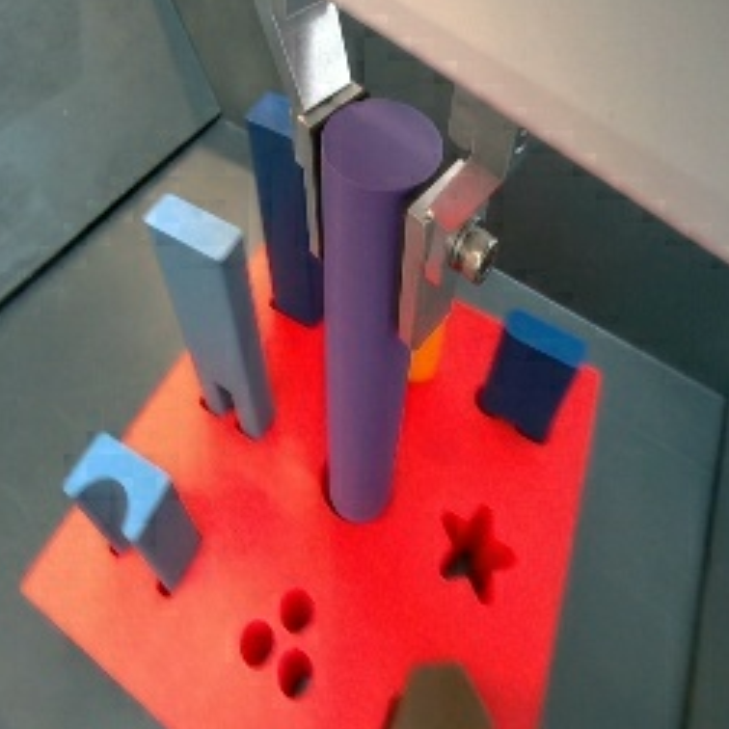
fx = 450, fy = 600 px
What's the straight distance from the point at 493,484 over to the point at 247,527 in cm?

12.9 cm.

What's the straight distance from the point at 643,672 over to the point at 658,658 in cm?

1.1 cm.

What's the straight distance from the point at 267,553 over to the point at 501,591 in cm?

11.4 cm.

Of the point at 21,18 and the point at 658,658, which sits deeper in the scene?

The point at 21,18.

